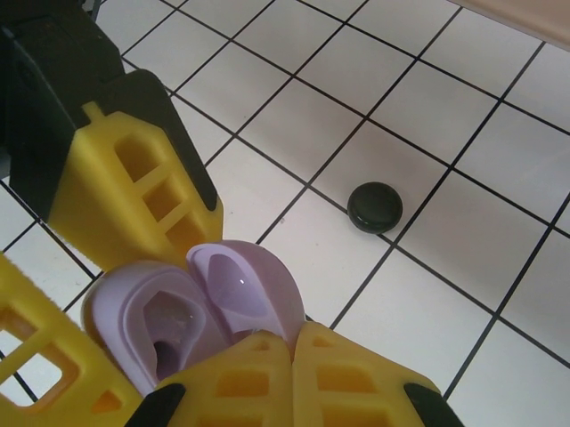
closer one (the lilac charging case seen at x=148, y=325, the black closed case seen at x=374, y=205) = lilac charging case
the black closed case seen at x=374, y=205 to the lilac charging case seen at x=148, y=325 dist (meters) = 0.26
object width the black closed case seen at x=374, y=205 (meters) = 0.05
